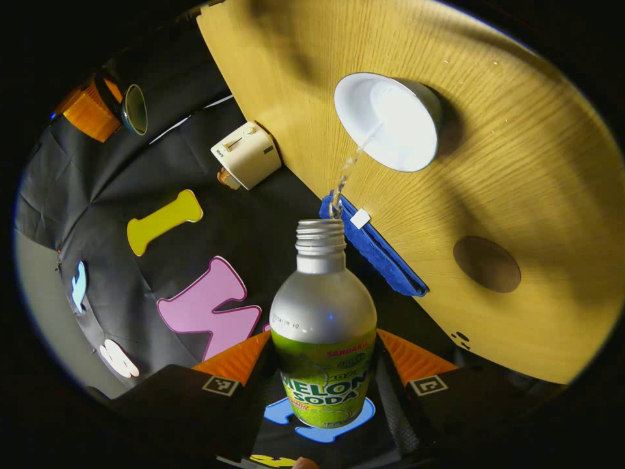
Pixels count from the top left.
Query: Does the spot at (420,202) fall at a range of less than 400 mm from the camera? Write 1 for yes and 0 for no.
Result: 1
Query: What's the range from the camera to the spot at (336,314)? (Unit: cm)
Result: Around 9 cm.
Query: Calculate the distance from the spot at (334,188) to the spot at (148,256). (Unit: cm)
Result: ~65 cm
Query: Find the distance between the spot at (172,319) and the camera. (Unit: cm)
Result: The depth is 49 cm.
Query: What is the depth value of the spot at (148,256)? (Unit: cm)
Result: Somewhere near 55 cm.
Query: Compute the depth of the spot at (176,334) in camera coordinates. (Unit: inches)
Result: Roughly 19 in.
